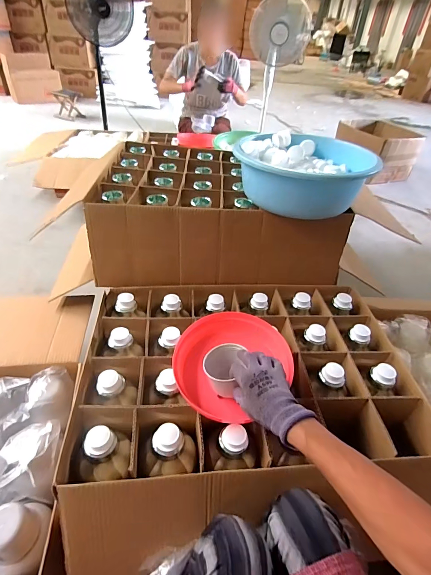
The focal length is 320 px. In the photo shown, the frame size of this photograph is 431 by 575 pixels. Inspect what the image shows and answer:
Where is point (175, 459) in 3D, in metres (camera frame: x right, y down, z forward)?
(-0.070, 0.305, 0.568)

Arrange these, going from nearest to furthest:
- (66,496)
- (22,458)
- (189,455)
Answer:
(66,496) → (189,455) → (22,458)

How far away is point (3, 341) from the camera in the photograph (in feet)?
2.864

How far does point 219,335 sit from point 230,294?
0.221 meters

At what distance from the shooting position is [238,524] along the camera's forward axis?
0.428 m

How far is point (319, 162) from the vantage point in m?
0.872

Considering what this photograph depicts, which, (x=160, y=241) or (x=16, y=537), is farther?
(x=160, y=241)

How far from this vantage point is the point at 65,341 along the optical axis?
2.904ft

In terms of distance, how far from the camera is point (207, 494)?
0.523 m

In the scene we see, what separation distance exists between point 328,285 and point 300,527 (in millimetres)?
630

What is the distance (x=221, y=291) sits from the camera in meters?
0.881

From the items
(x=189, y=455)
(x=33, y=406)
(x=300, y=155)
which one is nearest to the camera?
(x=189, y=455)

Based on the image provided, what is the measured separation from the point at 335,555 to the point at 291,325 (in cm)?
45.8

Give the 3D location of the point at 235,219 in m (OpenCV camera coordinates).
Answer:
(0.050, -0.171, 0.808)

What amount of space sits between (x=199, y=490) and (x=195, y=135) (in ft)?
5.887

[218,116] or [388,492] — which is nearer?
[388,492]

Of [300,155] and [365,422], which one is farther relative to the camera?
[300,155]

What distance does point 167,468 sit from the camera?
0.565m

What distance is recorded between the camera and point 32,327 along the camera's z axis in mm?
902

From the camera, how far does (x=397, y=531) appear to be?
31.5 centimetres

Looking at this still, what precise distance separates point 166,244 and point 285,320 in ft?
1.200

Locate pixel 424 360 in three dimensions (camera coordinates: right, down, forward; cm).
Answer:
(62.5, 21.7, 95.8)

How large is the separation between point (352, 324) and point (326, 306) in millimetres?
81
